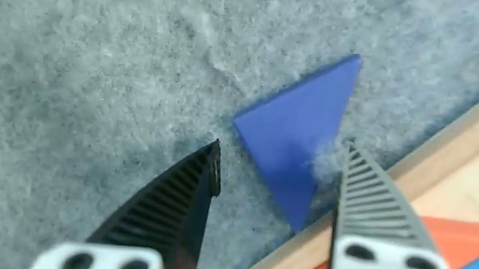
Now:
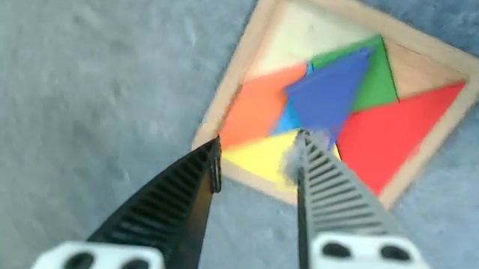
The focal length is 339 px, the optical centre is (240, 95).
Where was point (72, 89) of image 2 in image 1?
[110, 119]
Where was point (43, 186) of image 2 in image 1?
[5, 227]
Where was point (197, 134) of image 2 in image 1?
[276, 261]
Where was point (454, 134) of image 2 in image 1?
out of view
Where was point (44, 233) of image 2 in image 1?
out of view
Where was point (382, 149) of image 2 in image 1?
out of view
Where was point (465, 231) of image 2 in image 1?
out of view
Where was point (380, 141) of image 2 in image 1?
out of view
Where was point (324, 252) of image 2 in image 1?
on the gripper
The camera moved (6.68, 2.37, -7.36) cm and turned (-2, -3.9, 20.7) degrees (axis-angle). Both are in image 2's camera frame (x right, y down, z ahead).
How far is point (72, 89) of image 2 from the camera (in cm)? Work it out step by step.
Match in image 1: (110, 119)
Lens distortion: small
Without the rotation = (110, 119) rotated by (2, 3.9, -20.7) degrees = (150, 146)
Shift in x = 150 - 72 = 78 px
Pixels from centre = 150 - 240 = -90 px
Depth = (focal length · move right - pixels from centre · move ahead) / shift = (339 · 6.68 - (-90) · (-7.36)) / 78 = (2264.52 - 662.4) / 78 = 1602.12 / 78 = 20.5 cm
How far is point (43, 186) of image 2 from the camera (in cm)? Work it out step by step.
Match in image 1: (5, 227)
Lens distortion: small
Without the rotation = (5, 227) rotated by (2, 3.9, -20.7) degrees = (96, 275)
Shift in y = 275 - 186 = 89 px
Pixels from centre = 275 - 95 = 180 px
Depth = (focal length · move down - pixels from centre · move ahead) / shift = (339 · 2.37 - 180 · (-7.36)) / 89 = (803.43 - (-1324.8)) / 89 = 2128.23 / 89 = 23.9 cm
